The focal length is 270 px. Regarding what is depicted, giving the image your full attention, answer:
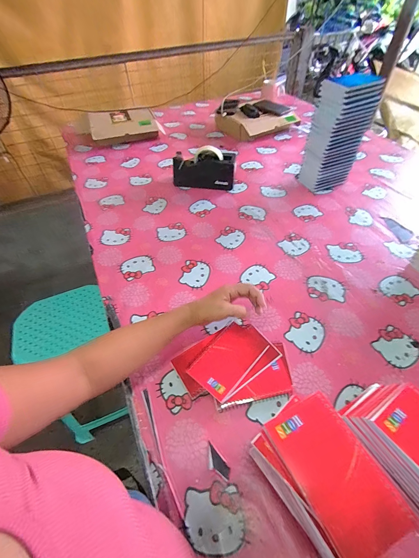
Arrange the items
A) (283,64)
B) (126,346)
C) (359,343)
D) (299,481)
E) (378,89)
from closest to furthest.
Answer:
(299,481)
(126,346)
(359,343)
(378,89)
(283,64)

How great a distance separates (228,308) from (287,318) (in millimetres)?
185

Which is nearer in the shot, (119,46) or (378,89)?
(378,89)

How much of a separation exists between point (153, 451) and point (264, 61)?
1.889 meters

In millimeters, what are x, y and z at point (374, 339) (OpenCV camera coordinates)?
(322, 118, 522)

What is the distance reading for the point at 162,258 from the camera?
683mm

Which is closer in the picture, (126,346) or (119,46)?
(126,346)

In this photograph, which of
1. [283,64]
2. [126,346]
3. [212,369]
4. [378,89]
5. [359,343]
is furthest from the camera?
[283,64]

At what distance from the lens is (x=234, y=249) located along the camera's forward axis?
0.703 meters

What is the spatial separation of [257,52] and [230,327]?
1656 mm

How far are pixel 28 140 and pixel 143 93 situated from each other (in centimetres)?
65.3

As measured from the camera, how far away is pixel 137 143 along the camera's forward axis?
1.135 meters

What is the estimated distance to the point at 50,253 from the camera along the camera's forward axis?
1.734 meters

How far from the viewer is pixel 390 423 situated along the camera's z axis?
325 millimetres

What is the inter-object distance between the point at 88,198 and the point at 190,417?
2.438ft

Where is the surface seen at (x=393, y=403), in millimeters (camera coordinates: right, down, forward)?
(231, 157, 337)

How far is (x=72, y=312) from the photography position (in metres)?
0.906

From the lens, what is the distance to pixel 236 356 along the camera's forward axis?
0.466m

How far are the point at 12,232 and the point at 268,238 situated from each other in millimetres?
1588

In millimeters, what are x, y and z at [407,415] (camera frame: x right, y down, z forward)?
(241, 167, 327)

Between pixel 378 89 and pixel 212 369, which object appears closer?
pixel 212 369

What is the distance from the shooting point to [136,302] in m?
0.593

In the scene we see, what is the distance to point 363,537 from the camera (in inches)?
9.36
